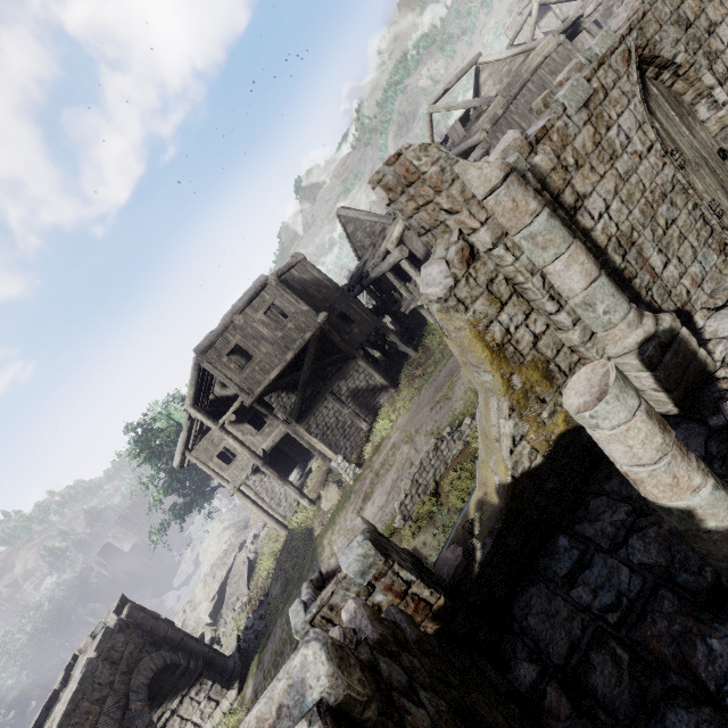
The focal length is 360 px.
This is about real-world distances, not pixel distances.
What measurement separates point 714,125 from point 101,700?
66.8 feet

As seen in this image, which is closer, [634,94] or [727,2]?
[634,94]

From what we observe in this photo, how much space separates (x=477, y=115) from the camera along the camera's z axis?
64.6 ft

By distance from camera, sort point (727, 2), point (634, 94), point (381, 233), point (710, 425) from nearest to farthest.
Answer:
point (710, 425), point (634, 94), point (727, 2), point (381, 233)

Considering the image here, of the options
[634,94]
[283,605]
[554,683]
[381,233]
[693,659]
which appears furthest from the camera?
[381,233]

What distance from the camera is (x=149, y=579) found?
221 feet

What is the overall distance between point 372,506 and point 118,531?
280ft

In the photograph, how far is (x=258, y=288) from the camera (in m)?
15.6

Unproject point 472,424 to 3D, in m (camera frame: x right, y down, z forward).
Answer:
(3.46, 1.94, 11.61)

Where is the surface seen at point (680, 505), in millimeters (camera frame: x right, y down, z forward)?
(2750, 1229, 3160)

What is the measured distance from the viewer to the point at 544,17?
4175 centimetres

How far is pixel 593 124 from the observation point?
20.0 ft

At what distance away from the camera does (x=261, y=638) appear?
15750 mm

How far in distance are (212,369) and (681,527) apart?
595 inches

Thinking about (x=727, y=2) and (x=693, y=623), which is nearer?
(x=693, y=623)

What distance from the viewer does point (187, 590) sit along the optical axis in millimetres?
48062

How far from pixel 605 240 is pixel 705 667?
5.81 metres

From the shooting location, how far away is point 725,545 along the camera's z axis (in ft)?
10.8

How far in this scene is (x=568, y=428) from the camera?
5.95 metres

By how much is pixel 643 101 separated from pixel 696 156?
1.86 m

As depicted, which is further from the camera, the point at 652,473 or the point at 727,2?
the point at 727,2

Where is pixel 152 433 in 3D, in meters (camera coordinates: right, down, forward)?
(-16.29, 5.40, 28.11)

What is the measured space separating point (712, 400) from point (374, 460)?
38.5 ft
